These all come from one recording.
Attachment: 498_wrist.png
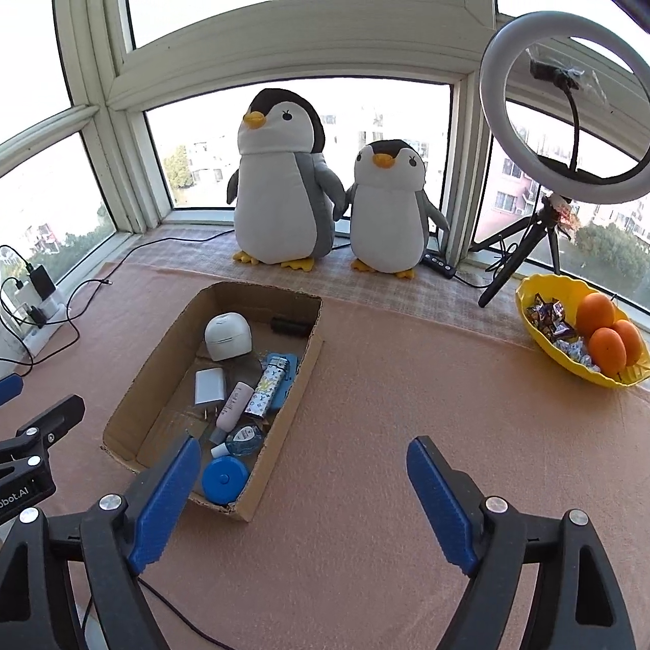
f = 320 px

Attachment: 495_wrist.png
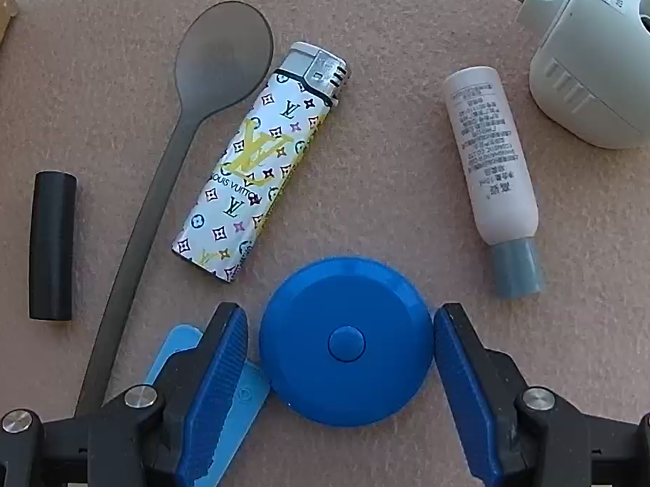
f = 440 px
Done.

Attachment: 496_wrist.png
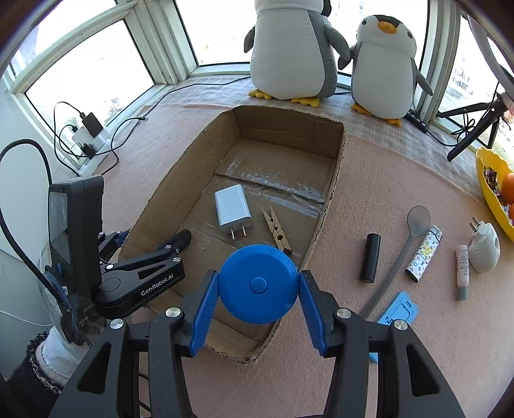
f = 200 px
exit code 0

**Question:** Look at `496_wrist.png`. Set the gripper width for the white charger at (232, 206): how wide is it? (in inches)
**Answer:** about 1.4 inches

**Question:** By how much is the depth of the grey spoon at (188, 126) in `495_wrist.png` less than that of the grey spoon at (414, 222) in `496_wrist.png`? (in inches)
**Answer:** 2.0 inches

